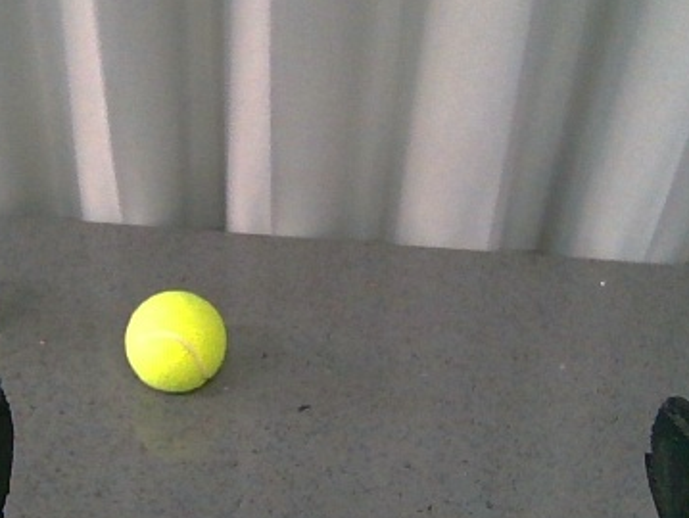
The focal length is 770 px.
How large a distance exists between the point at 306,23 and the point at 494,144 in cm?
18.9

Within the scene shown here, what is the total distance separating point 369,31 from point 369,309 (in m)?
0.229

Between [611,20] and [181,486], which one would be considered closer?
[181,486]

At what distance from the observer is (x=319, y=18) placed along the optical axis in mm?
610

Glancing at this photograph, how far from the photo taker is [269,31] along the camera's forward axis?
0.599m

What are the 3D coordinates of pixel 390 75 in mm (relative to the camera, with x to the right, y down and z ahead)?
(38, -156, 657)

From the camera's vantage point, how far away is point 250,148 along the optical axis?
0.665 m

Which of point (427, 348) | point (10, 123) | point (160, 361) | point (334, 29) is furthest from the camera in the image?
point (10, 123)

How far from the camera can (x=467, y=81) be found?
637 millimetres

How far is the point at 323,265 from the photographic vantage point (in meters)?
0.664

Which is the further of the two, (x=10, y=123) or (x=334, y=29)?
(x=10, y=123)

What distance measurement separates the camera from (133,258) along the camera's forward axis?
2.134 ft

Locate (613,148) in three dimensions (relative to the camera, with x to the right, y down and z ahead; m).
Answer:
(0.229, -0.095, 0.683)

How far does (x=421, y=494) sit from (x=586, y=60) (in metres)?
0.397

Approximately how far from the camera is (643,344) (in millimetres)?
611

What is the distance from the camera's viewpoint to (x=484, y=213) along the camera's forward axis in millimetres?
700

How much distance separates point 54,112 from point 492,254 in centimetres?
41.9

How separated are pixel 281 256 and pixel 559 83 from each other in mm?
278

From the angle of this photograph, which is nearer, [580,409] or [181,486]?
[181,486]

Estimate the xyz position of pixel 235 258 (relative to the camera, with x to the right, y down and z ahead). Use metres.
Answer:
(-0.096, -0.001, 0.664)

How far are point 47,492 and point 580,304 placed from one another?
0.437 metres

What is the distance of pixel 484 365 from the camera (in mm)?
567

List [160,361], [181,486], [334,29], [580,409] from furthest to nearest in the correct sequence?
[334,29] → [580,409] → [160,361] → [181,486]
